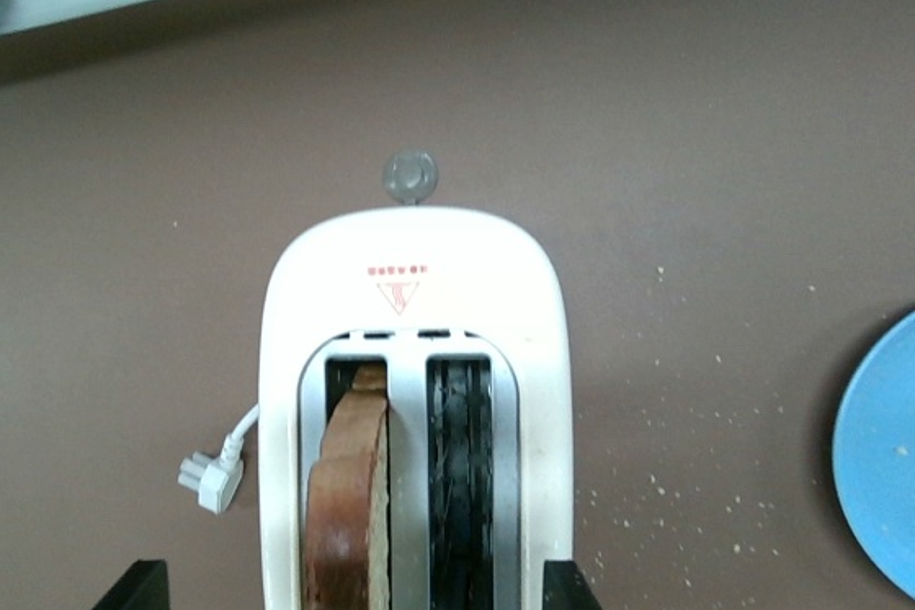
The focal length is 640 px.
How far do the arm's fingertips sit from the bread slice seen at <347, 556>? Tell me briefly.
Measured at the fingertips, my distance to the bread slice seen at <347, 556> is 2.1 cm.
